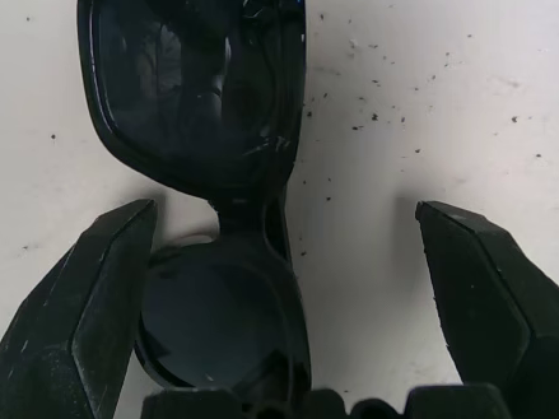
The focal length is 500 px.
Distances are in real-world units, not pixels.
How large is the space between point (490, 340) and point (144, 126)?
0.081 m

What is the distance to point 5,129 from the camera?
0.377 feet

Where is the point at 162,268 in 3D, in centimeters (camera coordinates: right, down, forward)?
(-3.0, 1.5, 13.1)

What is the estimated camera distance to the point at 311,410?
6.3 centimetres

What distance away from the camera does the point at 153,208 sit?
0.396ft

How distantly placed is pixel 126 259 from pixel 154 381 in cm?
6.5

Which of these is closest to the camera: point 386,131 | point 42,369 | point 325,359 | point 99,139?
point 42,369

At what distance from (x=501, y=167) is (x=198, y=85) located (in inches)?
3.64

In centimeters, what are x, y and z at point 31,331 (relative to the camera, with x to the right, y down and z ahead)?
(-3.8, 1.9, 7.5)

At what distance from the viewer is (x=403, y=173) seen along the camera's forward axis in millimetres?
143

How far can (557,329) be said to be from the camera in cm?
8.3

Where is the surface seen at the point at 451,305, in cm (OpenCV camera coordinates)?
(3.6, 2.0, 11.2)

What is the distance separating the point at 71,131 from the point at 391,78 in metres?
0.081

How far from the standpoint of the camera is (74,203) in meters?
0.127

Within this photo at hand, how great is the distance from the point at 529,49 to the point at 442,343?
9.7cm

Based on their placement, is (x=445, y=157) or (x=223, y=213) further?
(x=445, y=157)

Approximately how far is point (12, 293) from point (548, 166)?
15.7 centimetres

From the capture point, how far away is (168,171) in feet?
0.372

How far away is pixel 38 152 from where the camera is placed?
0.391 feet

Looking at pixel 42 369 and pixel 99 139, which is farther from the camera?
pixel 99 139

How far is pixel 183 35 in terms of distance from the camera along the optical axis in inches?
3.99

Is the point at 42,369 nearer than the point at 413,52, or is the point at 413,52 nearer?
the point at 42,369

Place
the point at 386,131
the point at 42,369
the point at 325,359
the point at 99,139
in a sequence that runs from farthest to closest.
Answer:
the point at 325,359 → the point at 386,131 → the point at 99,139 → the point at 42,369
